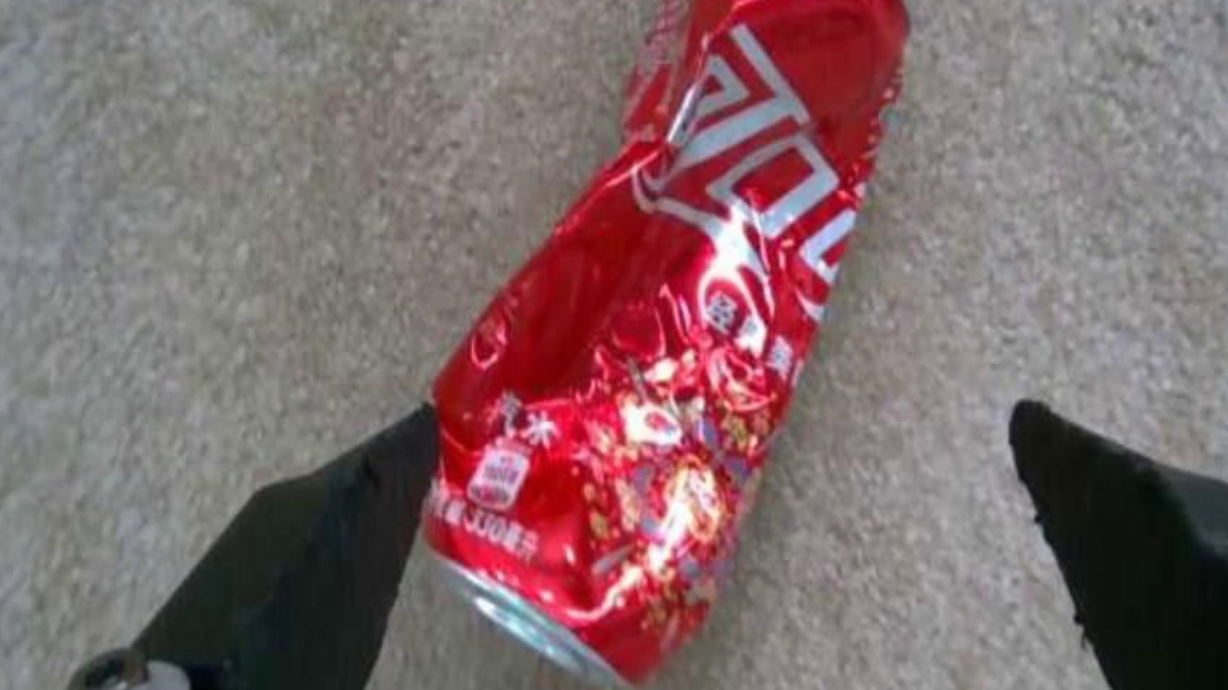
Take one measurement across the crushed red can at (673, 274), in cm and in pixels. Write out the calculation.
Physical span ≈ 6.7 cm
Opposite edges: (555, 228), (817, 331)
Apparent span = √((817 - 555)² + (331 - 228)²) = 282 px
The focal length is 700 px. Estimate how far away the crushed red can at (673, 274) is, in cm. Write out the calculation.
Distance = focal length · physical span / apparent span = 700 · 6.7 / 282 = 16.6 cm
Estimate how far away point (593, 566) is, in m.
0.151
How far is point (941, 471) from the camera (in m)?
0.201
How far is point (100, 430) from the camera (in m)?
0.174
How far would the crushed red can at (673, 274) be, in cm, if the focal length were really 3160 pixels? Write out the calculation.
Distance = focal length · physical span / apparent span = 3160 · 6.7 / 282 = 75.1 cm
